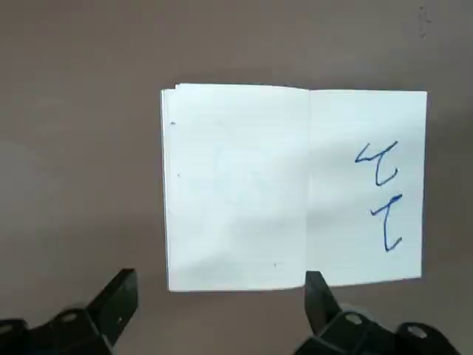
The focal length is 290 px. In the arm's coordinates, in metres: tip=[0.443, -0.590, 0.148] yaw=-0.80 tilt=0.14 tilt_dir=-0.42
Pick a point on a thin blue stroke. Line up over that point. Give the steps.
Thin blue stroke: pixel (395, 199)
Spot straight below the gripper: (214, 219)
Offset right in the picture ≈ 0.199 m
Offset up in the picture ≈ 0.017 m
Picture right, in the arm's axes = (cos(yaw), sin(yaw)) = (cos(-0.80), sin(-0.80)) = (0.697, -0.717)
Picture up, in the arm's axes = (-sin(yaw), cos(yaw)) = (0.717, 0.697)
Move = offset right × picture right + offset up × picture up = 0.199 × (0.697, -0.717) + 0.017 × (0.717, 0.697) = (0.151, -0.131) m
Target = tip + move = (0.443, -0.590) + (0.151, -0.131) = (0.594, -0.721) m
Length of the move = √(0.151² + (-0.131)²) = 0.200 m
Lined up before the move (within 0.02 m)? 0.200 ≥ 0.02, so no
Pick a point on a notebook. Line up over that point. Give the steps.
Notebook: pixel (290, 181)
Spot straight below the gripper: (214, 219)
Offset right in the picture ≈ 0.080 m
Offset up in the picture ≈ 0.039 m
Picture right, in the arm's axes = (cos(yaw), sin(yaw)) = (cos(-0.80), sin(-0.80)) = (0.697, -0.717)
Picture up, in the arm's axes = (-sin(yaw), cos(yaw)) = (0.717, 0.697)
Move = offset right × picture right + offset up × picture up = 0.080 × (0.697, -0.717) + 0.039 × (0.717, 0.697) = (0.084, -0.030) m
Target = tip + move = (0.443, -0.590) + (0.084, -0.030) = (0.527, -0.620) m
Length of the move = √(0.084² + (-0.030)²) = 0.089 m
Lined up before the move (within 0.02 m)? 0.089 ≥ 0.02, so no
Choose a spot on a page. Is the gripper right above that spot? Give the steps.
Page: pixel (366, 133)
Spot straight below the gripper: (214, 219)
Offset right in the picture ≈ 0.164 m
Offset up in the picture ≈ 0.089 m
Picture right, in the arm's axes = (cos(yaw), sin(yaw)) = (cos(-0.80), sin(-0.80)) = (0.697, -0.717)
Picture up, in the arm's axes = (-sin(yaw), cos(yaw)) = (0.717, 0.697)
Move = offset right × picture right + offset up × picture up = 0.164 × (0.697, -0.717) + 0.089 × (0.717, 0.697) = (0.178, -0.056) m
Target = tip + move = (0.443, -0.590) + (0.178, -0.056) = (0.621, -0.646) m
Length of the move = √(0.178² + (-0.056)²) = 0.187 m
Lined up (within 0.02 m)? 0.187 ≥ 0.02, so no
